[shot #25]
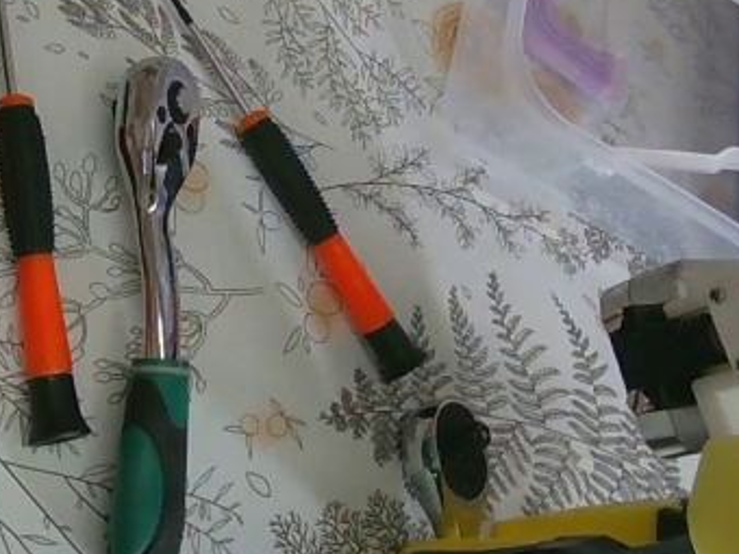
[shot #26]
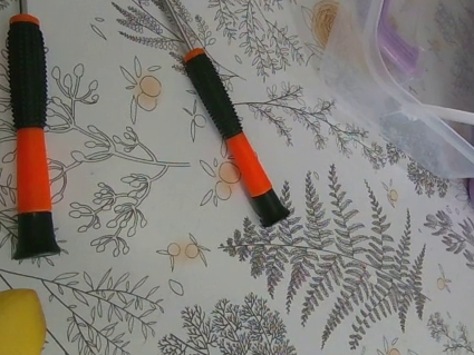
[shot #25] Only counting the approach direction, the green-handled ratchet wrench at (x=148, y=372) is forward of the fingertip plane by 4 inches.
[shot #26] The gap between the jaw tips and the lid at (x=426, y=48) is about 12 inches.
